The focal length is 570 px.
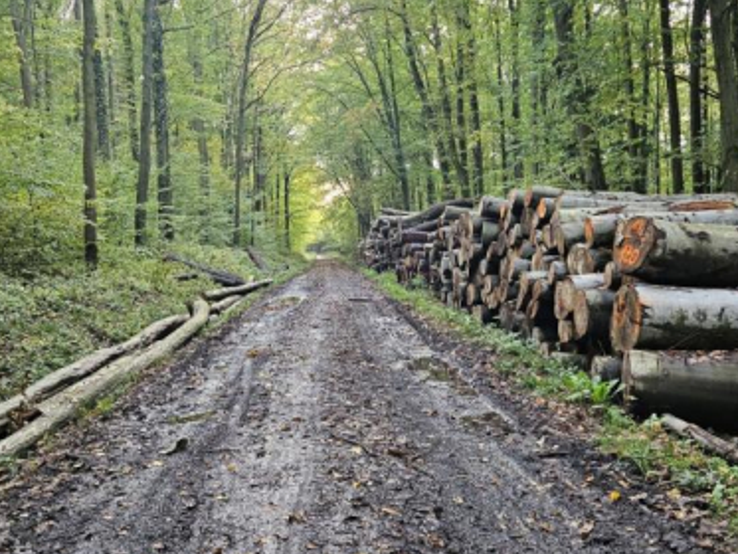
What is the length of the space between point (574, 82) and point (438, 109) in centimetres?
1199

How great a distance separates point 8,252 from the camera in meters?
11.3

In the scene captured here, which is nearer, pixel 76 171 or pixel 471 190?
pixel 76 171

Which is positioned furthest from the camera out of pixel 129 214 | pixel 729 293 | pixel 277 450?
pixel 129 214

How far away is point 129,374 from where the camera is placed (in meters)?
7.32

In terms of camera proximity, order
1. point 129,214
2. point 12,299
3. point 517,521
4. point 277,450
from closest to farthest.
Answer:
point 517,521 < point 277,450 < point 12,299 < point 129,214

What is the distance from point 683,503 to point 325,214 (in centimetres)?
5584

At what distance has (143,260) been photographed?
51.8 ft

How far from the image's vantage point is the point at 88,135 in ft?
43.2

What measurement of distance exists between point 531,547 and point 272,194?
144 feet

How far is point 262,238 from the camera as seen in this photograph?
3400cm

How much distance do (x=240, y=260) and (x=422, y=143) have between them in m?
9.33

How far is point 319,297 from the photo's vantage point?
15.2 metres

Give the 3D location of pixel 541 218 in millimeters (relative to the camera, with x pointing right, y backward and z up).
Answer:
(2633, -8765, 888)

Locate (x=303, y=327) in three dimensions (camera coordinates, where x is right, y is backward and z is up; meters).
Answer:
(-1.22, -10.60, -0.95)

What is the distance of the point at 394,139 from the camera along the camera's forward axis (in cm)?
2794

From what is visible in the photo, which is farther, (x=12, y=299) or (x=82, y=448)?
(x=12, y=299)

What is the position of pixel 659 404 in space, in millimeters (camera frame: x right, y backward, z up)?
(2667, -5220, -1174)

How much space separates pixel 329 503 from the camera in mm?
3825

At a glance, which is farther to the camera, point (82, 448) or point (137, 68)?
point (137, 68)

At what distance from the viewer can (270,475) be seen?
4288mm

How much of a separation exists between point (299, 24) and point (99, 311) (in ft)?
69.9

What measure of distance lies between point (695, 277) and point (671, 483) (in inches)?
105
